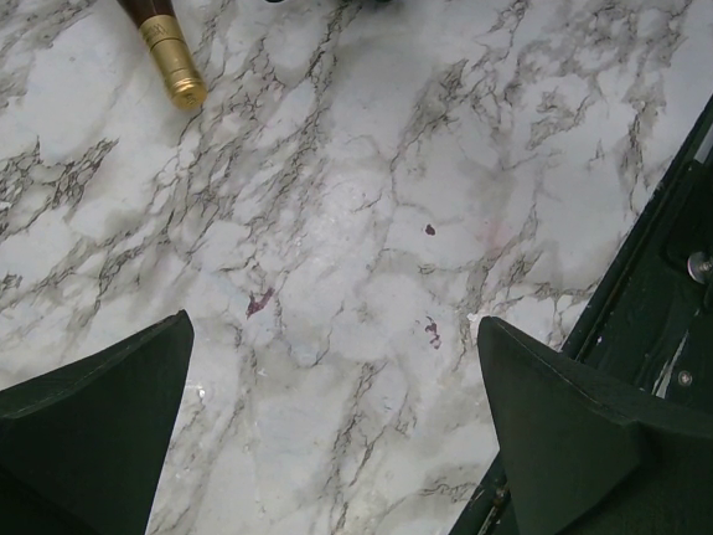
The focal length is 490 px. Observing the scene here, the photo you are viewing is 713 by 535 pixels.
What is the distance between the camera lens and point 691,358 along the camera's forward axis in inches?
15.58

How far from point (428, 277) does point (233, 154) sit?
183mm

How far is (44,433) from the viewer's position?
0.078 meters

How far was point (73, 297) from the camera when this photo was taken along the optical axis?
1.130ft

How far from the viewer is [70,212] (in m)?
0.359

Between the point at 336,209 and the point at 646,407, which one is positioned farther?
the point at 336,209

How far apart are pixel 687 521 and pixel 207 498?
32.4cm

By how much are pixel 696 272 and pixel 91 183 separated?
0.501m

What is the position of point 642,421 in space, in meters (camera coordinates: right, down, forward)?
(0.042, 0.023, 0.071)

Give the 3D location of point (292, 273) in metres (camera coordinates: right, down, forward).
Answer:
(-0.049, 0.005, 0.371)

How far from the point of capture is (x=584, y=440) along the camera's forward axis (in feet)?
0.272

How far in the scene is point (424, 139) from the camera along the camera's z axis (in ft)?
1.362

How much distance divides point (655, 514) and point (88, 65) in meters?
0.460

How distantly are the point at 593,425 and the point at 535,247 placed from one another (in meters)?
0.345

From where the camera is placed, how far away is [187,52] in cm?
35.9

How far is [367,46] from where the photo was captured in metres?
0.431

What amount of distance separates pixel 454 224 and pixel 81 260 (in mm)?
287

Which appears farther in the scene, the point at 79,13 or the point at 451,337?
the point at 79,13

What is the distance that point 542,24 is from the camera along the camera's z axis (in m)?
0.465

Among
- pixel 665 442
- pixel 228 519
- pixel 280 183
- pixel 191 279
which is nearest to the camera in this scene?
pixel 665 442

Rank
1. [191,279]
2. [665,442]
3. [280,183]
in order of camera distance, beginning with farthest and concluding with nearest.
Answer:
[280,183]
[191,279]
[665,442]

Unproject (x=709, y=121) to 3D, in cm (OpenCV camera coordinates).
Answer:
(34.2, -14.2, 46.5)

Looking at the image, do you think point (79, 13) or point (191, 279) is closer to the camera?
point (191, 279)
